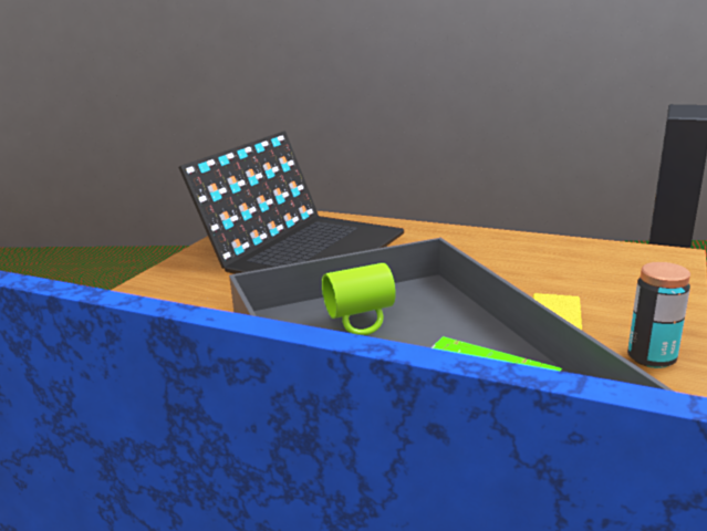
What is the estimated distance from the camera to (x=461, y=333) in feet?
3.432

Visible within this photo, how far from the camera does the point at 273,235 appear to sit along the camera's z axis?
1453 mm

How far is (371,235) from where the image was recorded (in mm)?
1454

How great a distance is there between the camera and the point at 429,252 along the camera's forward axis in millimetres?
1238

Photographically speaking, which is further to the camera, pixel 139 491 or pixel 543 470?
pixel 139 491

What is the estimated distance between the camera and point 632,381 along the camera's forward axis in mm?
807

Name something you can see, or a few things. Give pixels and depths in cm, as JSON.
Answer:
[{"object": "jar", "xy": [658, 314], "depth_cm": 90.0}, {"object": "mug", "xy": [359, 293], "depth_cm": 102.8}, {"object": "laptop", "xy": [269, 210], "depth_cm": 145.7}]

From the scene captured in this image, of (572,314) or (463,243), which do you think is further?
(463,243)

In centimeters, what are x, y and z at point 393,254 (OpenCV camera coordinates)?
(7.3, -1.9, 121.1)

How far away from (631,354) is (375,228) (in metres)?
0.676

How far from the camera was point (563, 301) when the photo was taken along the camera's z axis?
1.071 metres

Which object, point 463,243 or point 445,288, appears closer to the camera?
point 445,288

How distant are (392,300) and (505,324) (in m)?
0.186

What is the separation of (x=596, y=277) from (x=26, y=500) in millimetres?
1010

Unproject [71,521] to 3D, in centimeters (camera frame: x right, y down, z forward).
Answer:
(-22.6, 20.5, 52.7)

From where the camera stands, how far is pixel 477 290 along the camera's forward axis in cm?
113.1

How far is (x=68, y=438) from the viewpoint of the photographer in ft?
1.590

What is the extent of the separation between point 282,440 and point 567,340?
623 millimetres
